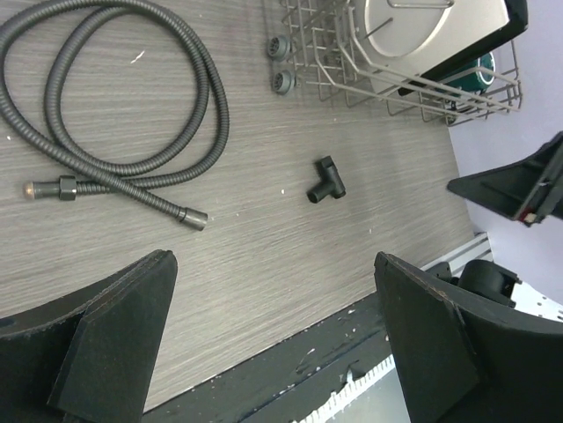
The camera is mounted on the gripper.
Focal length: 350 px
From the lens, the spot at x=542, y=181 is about 0.347 m away.
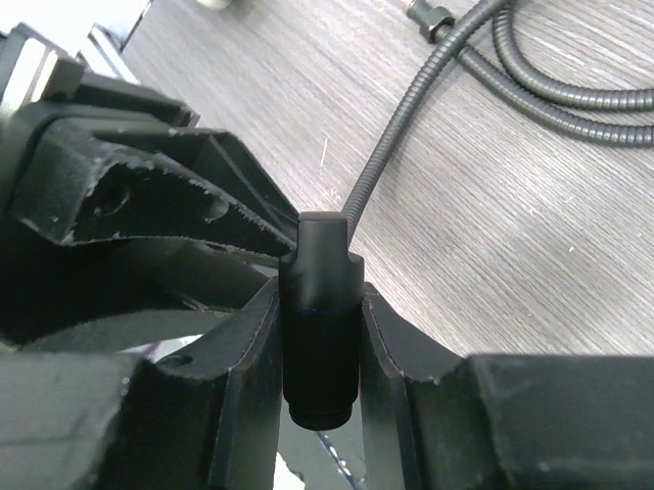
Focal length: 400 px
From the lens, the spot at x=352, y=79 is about 0.334 m away.
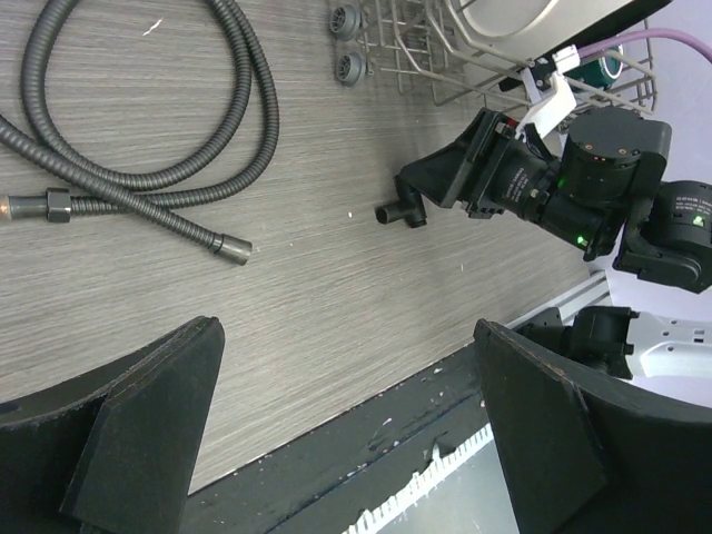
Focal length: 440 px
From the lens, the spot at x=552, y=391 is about 0.090 m away.
